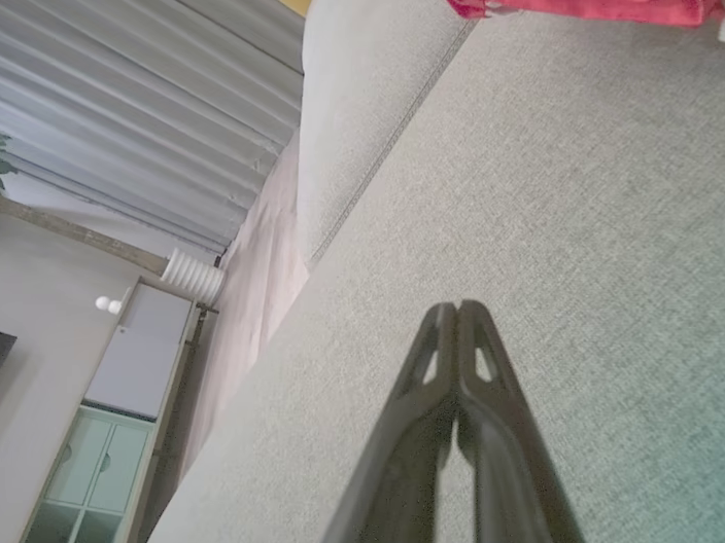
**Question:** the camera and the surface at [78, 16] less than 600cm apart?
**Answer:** Yes.

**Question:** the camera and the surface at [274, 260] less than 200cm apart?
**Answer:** No.

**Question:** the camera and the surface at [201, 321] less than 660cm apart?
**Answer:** Yes.

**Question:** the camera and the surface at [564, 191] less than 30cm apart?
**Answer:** Yes.

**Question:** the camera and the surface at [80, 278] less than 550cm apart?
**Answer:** Yes.

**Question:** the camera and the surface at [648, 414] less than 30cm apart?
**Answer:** Yes.

